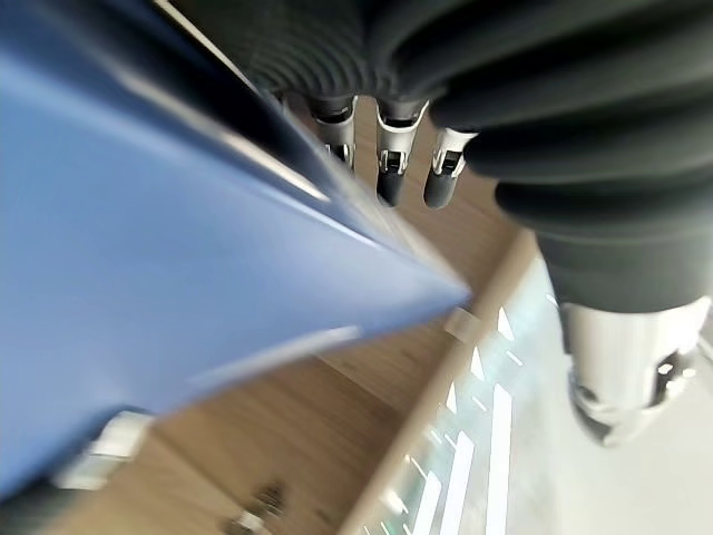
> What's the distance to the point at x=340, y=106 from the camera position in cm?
About 11.9 cm from the camera.
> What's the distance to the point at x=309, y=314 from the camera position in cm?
Approximately 10.5 cm.
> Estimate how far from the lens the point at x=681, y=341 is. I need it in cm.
Depth: 6.4 cm.
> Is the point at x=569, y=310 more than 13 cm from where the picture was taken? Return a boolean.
false
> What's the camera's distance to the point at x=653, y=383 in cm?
Close to 7.4 cm.
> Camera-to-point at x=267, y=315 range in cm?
10.0 cm or so.
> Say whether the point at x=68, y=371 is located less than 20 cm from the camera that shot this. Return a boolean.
true
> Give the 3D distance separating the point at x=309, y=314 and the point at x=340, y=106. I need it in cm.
They're about 7.2 cm apart.
